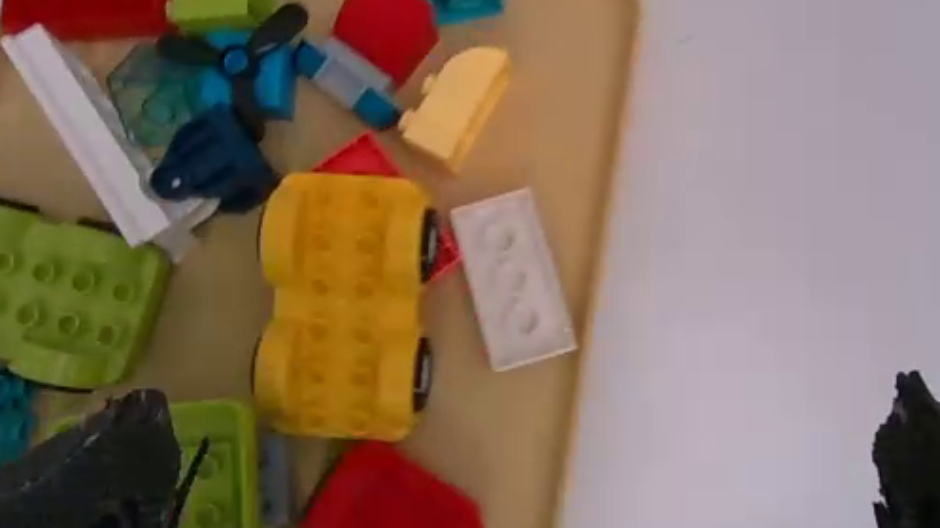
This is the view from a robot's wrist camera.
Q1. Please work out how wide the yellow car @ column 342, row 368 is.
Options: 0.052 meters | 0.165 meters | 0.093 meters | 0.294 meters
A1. 0.052 meters

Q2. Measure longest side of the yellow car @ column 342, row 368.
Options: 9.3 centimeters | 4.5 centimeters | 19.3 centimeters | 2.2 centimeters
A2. 9.3 centimeters

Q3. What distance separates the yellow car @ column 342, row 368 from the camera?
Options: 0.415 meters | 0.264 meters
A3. 0.264 meters

